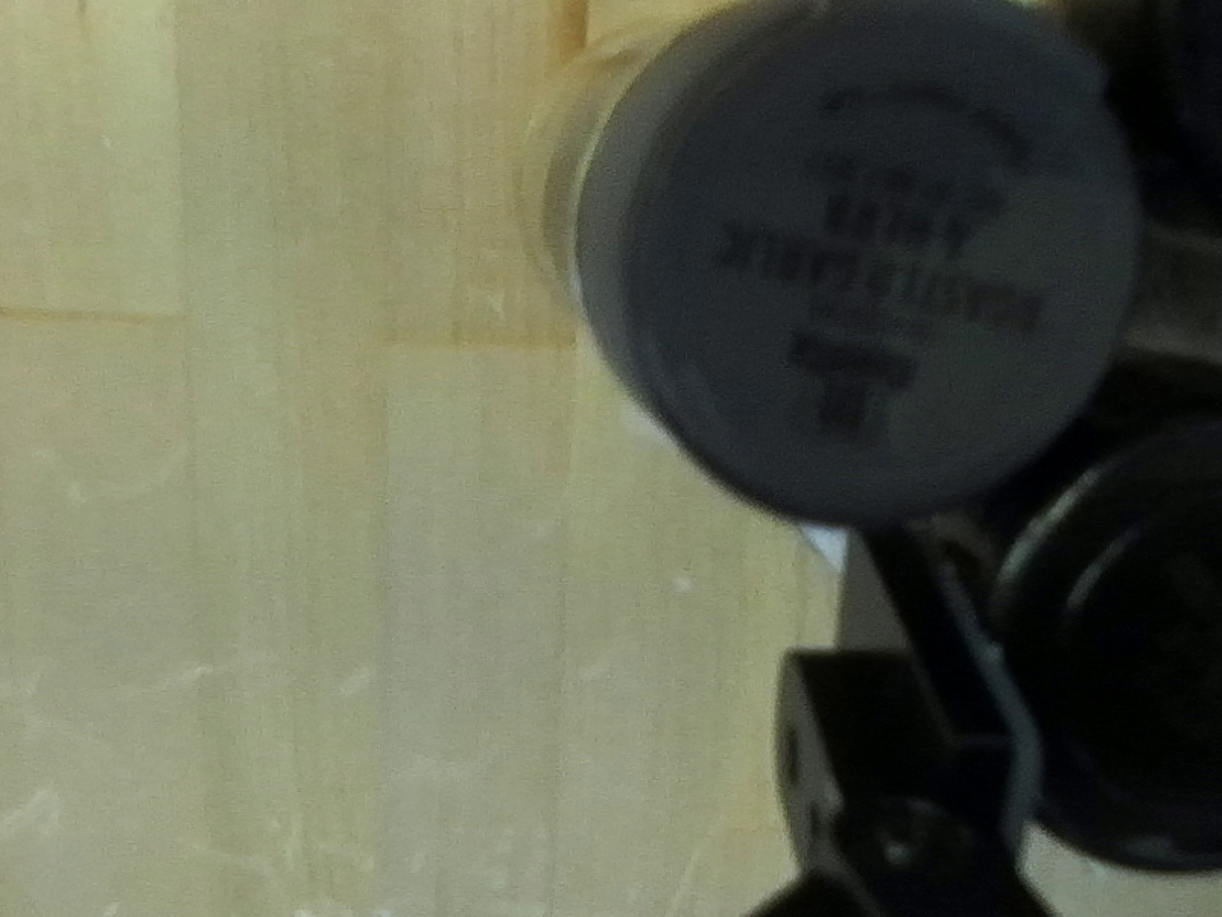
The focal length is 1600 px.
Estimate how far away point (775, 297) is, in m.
0.127
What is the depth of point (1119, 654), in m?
0.142
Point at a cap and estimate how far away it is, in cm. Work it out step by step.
Pixel: (861, 196)
Endpoints: (592, 331), (1130, 170)
Apparent span = √((1130 − 592)² + (331 − 170)²) = 562 px
True span ≈ 4.4 cm
Depth = focal length × true span / apparent span = 1600 × 4.4 / 562 = 12.5 cm
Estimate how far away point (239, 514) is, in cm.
24.1
